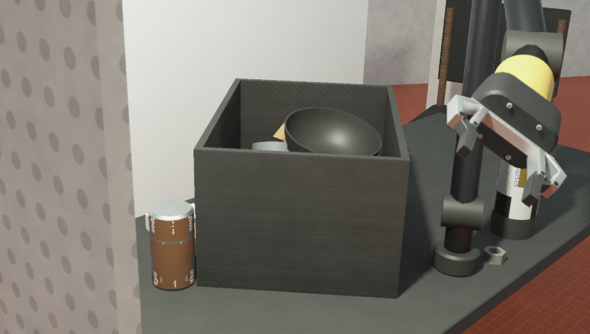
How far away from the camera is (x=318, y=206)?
39.16 inches

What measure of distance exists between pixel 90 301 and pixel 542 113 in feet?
1.418

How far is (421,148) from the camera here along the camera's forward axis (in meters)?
1.659

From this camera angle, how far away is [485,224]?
128.6 centimetres

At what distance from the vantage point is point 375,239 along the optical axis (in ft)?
3.306

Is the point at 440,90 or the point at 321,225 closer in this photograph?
the point at 321,225

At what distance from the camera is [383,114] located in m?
1.342

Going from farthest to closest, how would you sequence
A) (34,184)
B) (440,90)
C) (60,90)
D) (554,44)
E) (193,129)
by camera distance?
(440,90) → (193,129) → (554,44) → (34,184) → (60,90)

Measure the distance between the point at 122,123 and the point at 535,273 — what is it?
0.886 meters

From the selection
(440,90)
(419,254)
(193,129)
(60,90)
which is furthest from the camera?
(440,90)

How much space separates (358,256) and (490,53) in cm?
35.4

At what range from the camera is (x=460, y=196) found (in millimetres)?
1076

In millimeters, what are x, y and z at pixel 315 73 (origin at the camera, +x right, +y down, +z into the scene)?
(57, -260, 1947)

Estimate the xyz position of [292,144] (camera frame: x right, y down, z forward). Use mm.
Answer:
(-4, -37, 1151)

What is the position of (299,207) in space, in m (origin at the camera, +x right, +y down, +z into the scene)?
(0.006, 0.058, 0.997)

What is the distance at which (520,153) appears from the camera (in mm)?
668

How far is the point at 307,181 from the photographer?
3.222 ft

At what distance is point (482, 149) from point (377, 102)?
0.313m

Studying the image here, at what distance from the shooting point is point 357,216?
996mm

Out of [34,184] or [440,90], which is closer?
[34,184]

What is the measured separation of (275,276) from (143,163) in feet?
2.183

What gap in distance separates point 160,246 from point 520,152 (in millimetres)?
552
